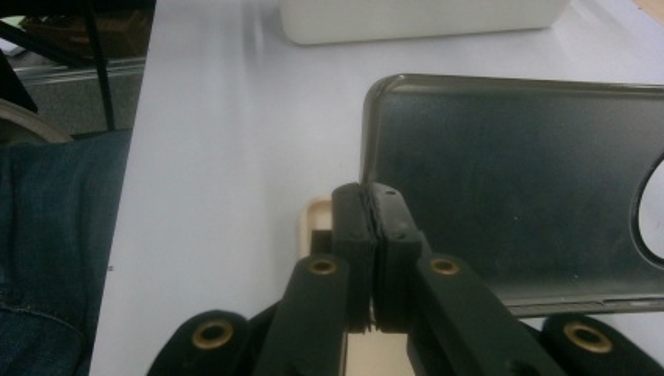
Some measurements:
- depth of pixel (174, 124): 248 millimetres.
- viewer distance to pixel (113, 212): 264 millimetres.
- depth to pixel (461, 179): 106 millimetres.
